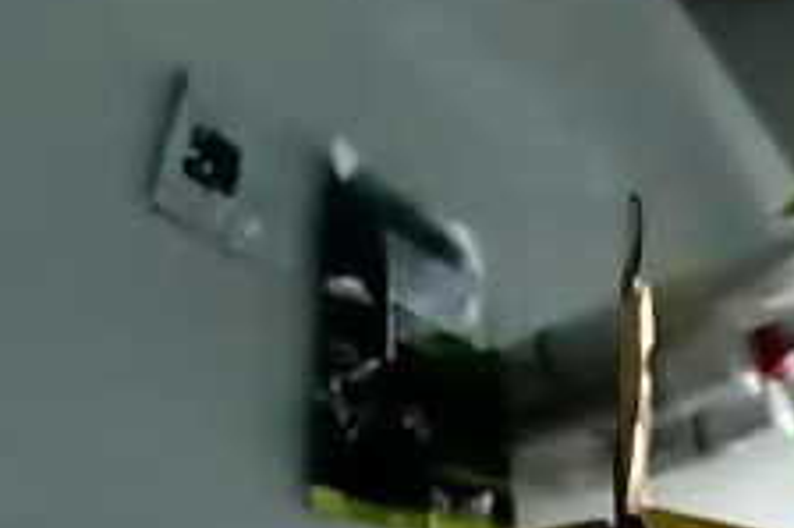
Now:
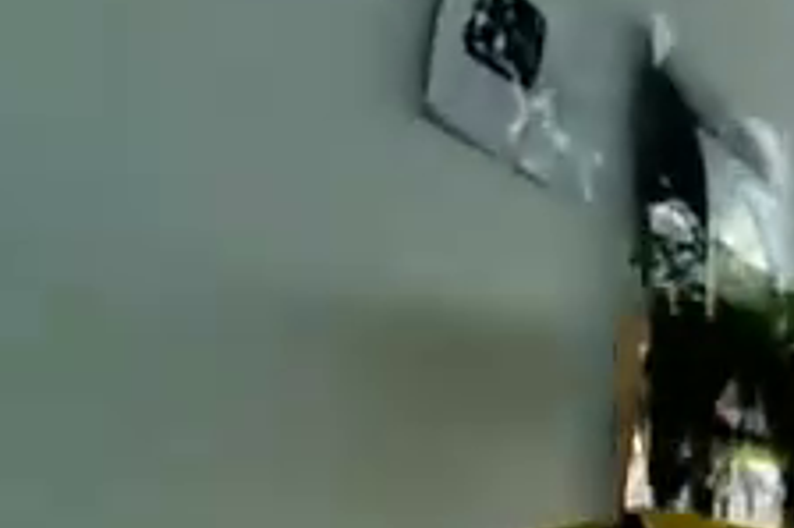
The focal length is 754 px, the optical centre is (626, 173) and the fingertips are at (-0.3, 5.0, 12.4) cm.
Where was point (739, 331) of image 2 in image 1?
[437, 383]
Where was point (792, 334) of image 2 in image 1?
[493, 386]
